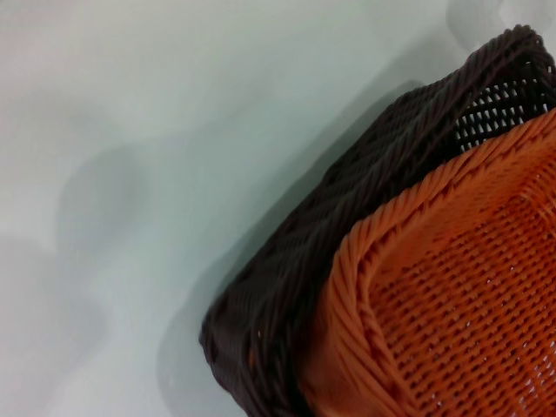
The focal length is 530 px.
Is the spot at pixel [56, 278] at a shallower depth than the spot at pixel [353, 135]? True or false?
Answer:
True
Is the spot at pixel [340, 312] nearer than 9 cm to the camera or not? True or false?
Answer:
False
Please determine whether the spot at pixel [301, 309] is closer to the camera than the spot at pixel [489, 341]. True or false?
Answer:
True
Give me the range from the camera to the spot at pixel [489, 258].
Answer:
36.4 cm
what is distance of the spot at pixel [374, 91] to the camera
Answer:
36.3 cm
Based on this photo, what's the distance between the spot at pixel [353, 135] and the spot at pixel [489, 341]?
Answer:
15.9 cm
